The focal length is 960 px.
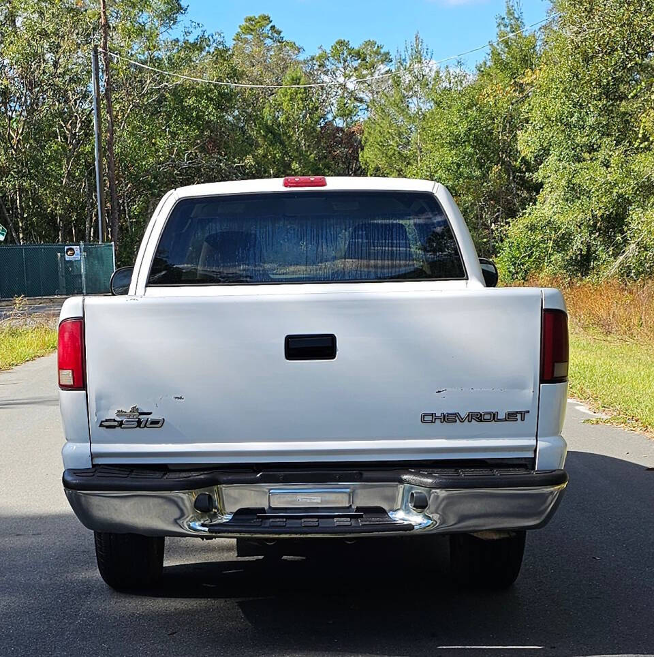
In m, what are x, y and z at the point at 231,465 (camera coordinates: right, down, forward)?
(-0.40, 0.58, 4.08)

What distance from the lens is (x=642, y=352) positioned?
1525 centimetres

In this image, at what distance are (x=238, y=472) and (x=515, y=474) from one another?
1.16m

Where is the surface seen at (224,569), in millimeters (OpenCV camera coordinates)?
(-563, 1322, 5277)

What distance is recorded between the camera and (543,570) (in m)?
5.24

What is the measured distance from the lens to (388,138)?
5456 cm

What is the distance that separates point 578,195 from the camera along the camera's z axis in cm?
2408

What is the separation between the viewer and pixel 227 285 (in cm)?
501

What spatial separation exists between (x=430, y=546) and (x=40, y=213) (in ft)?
146

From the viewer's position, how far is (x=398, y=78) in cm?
5256

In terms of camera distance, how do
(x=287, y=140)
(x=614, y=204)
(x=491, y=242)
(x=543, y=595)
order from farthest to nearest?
(x=287, y=140) → (x=491, y=242) → (x=614, y=204) → (x=543, y=595)

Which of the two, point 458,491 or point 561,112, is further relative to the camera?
point 561,112

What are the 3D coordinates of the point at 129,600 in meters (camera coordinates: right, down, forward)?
(-0.99, 1.35, 4.79)

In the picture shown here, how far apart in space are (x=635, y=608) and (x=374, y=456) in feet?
5.23

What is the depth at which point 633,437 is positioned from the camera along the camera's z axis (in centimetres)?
914

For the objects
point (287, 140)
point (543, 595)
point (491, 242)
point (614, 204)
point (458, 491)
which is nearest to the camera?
point (458, 491)

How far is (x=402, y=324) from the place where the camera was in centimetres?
402

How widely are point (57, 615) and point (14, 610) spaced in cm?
24

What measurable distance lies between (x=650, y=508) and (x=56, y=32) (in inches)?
1662

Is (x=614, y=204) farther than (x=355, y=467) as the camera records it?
Yes

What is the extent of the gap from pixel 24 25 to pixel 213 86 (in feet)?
32.3

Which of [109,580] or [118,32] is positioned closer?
[109,580]

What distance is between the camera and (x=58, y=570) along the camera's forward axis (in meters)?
5.27
